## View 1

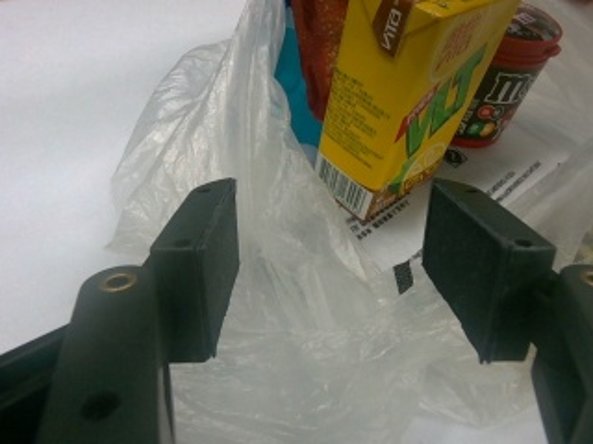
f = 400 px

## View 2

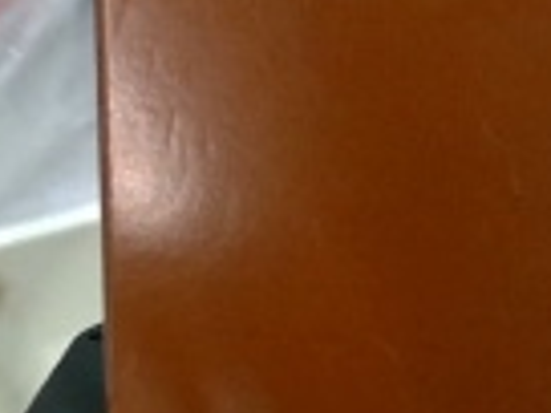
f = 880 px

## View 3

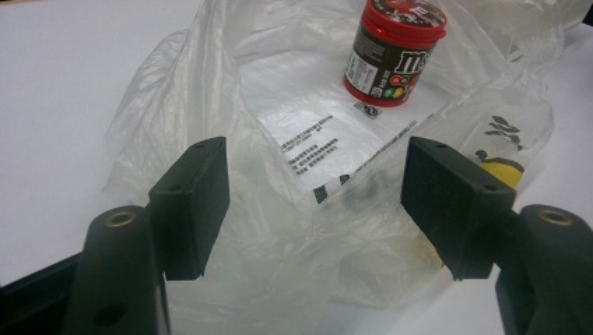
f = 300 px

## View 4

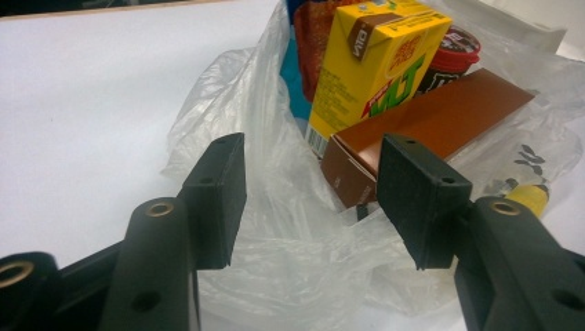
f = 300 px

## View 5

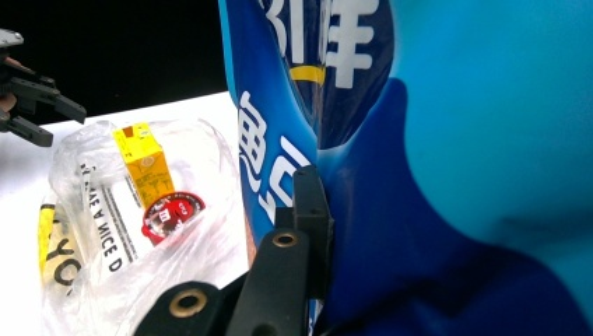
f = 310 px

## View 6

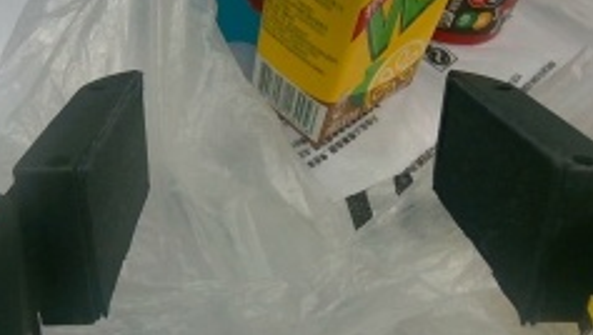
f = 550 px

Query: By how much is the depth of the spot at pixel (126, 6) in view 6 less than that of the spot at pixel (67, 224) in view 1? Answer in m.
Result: 0.034 metres
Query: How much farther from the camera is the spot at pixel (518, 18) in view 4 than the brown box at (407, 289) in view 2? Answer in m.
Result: 0.217 metres
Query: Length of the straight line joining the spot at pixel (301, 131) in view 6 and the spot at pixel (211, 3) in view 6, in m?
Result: 0.066 metres
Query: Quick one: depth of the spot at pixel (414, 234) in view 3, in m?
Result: 0.146 metres
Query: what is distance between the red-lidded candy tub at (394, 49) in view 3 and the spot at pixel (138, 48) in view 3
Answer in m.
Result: 0.233 metres
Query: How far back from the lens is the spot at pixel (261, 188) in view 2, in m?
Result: 0.072 metres
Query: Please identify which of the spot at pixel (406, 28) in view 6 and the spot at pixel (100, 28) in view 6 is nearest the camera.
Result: the spot at pixel (100, 28) in view 6
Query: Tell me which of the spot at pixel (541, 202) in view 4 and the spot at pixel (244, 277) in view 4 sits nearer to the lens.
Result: the spot at pixel (244, 277) in view 4
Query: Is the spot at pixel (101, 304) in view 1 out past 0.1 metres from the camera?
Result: nope
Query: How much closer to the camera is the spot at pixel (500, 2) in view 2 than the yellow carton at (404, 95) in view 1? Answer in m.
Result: 0.085 metres
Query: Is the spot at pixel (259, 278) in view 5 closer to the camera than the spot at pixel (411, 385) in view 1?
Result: yep
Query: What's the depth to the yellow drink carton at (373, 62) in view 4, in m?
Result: 0.165 metres
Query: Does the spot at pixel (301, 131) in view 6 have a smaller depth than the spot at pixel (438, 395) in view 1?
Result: nope
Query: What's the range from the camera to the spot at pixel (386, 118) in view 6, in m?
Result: 0.236 metres
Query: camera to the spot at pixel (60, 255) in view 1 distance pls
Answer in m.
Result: 0.181 metres
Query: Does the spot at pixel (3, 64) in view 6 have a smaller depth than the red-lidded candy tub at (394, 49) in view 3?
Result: yep
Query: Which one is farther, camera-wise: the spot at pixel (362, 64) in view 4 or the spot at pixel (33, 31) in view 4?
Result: the spot at pixel (33, 31) in view 4
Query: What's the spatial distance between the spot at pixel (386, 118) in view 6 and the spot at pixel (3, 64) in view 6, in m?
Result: 0.152 metres
